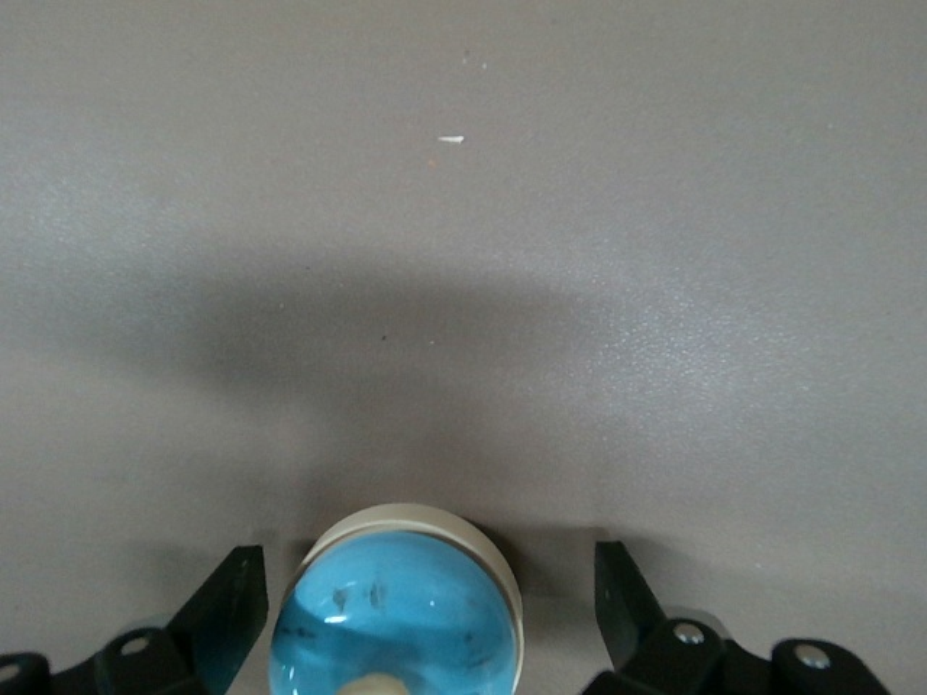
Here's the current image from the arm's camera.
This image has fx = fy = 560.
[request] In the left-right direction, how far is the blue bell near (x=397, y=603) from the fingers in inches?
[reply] 0.2 inches left
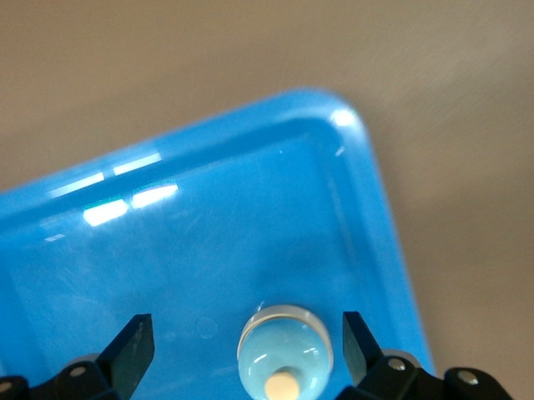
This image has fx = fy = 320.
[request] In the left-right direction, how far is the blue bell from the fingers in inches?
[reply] 0.8 inches right
